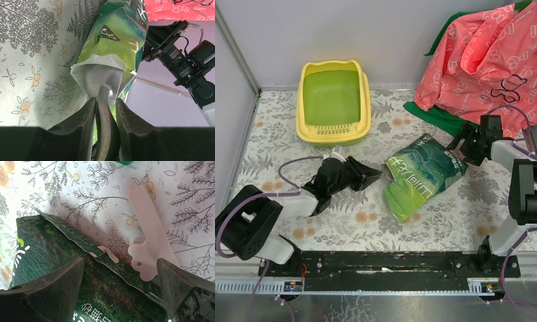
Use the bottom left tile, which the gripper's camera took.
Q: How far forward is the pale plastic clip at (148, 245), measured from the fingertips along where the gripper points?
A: 1.8 cm more.
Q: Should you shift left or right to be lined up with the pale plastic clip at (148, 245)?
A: Pretty sure it's right.
